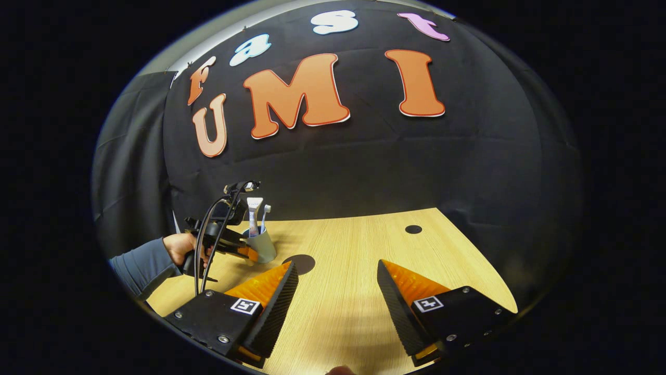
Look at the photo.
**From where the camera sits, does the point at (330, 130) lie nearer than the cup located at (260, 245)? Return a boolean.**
False

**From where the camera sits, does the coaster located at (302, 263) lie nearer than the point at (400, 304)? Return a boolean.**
False

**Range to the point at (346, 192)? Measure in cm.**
58.7 cm.

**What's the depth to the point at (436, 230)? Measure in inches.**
17.0 in.

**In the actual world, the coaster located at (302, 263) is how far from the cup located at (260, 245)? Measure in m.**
0.123 m.

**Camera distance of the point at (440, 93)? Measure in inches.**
14.2 in.

